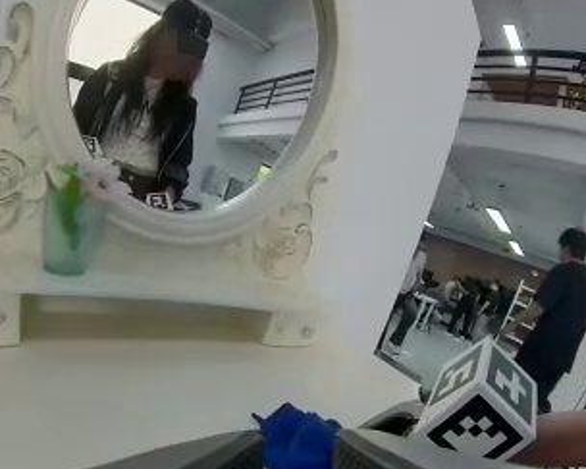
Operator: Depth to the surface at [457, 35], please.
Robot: Approx. 879 mm
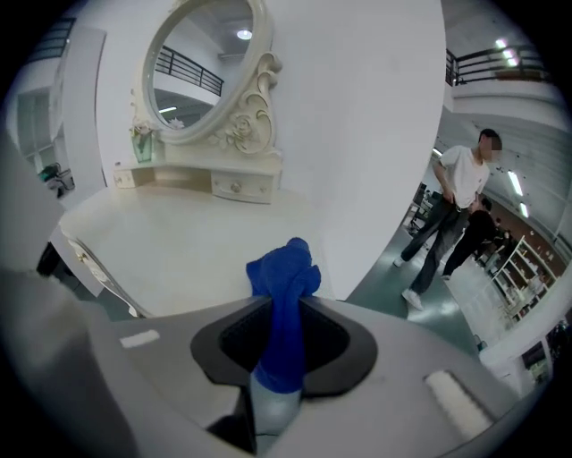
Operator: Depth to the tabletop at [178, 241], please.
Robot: Approx. 202 mm
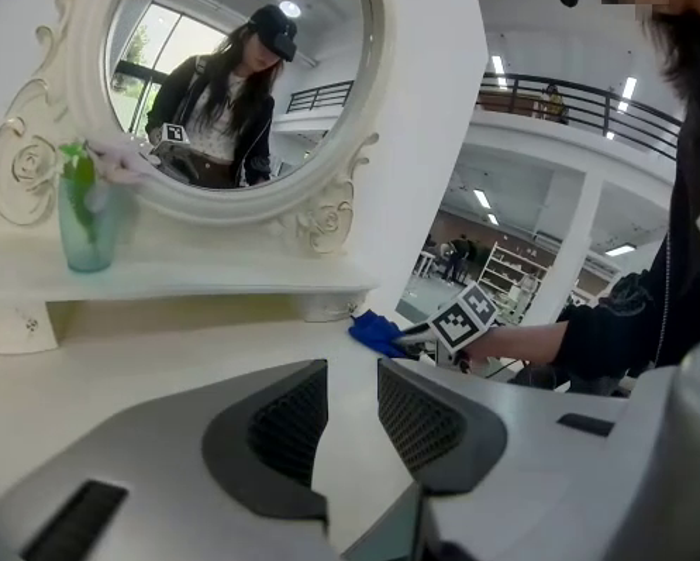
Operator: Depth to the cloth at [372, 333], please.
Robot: Approx. 433 mm
